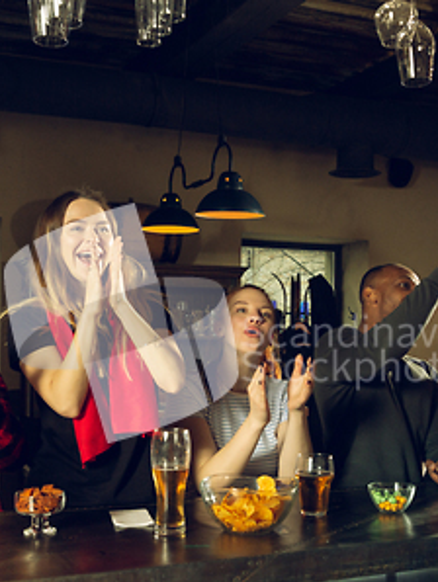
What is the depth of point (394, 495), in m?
1.552
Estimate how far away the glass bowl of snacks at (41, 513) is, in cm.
135.2
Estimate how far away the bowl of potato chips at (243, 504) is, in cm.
138.4
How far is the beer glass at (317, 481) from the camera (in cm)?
152.7
